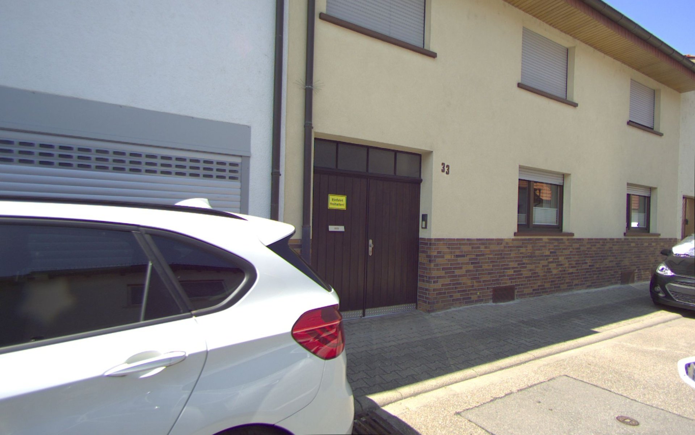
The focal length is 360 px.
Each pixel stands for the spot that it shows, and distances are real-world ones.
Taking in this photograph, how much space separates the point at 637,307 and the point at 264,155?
7.16 m

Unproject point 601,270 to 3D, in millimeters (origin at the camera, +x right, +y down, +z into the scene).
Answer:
(6203, 1196, 8802)

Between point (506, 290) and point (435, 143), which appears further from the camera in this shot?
point (506, 290)

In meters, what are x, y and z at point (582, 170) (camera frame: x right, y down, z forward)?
(5.45, -1.12, 8.34)

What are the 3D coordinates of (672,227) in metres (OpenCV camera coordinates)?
(10.07, 0.21, 11.11)

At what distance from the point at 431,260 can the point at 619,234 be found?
21.7 ft

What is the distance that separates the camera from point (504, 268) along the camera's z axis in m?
6.89

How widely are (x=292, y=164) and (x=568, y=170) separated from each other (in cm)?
657

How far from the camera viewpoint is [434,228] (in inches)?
234

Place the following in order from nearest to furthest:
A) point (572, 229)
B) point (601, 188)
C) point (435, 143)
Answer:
point (435, 143) < point (572, 229) < point (601, 188)

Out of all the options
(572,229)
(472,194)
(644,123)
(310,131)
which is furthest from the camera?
(644,123)

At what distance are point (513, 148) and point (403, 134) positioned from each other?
2.73m

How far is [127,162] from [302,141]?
1957 millimetres

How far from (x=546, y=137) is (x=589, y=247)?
2.93 meters

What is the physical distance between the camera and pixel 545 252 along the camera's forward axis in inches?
297

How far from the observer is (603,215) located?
8.87 m

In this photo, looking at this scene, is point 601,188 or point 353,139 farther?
point 601,188

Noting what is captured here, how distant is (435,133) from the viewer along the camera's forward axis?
591cm

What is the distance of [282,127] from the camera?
4.53 metres

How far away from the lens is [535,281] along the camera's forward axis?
737cm

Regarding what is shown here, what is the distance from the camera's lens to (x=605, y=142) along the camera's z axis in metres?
8.85

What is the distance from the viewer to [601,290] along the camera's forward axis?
809cm
